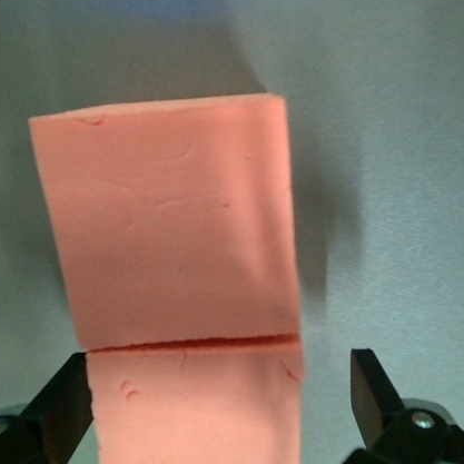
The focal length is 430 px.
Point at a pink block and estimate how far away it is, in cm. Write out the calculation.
Pixel: (209, 403)
Edges: (93, 412), (299, 400)
Span in pixels = √((299 − 93)² + (412 − 400)²) = 206 px
True span ≈ 5.8 cm
Depth = focal length × true span ÷ span in pixels = 430 × 5.8 ÷ 206 = 12.1 cm
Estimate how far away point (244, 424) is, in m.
0.121
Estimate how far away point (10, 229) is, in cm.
17.4
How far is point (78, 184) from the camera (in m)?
0.104
